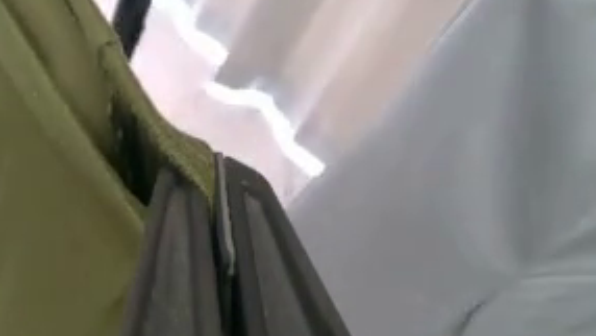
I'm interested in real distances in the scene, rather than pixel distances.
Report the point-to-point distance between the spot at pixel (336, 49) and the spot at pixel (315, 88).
about 0.11 meters

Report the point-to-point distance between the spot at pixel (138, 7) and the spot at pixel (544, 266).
about 0.54 meters

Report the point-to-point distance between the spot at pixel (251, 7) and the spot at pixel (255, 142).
about 0.31 meters

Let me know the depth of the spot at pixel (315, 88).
about 1.58 meters

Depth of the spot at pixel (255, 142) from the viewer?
about 1.61 meters

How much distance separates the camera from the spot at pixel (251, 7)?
about 1.57 meters

